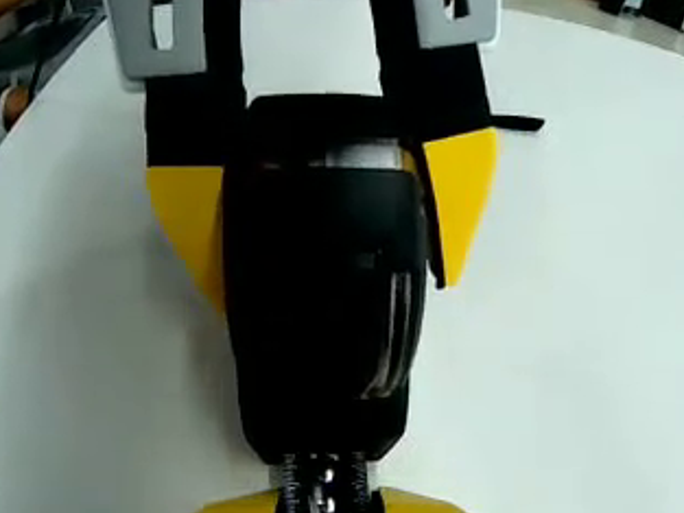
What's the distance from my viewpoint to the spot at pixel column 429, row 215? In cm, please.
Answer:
The camera is 12.3 cm from the spot at pixel column 429, row 215.
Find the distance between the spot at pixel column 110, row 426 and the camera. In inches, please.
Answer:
Close to 5.0 in.
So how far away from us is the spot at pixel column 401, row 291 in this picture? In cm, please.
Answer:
9.0 cm.
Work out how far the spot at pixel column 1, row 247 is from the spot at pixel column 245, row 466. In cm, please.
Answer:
Estimated: 15.6 cm.
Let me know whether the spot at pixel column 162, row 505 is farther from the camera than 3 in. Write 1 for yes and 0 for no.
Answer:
1
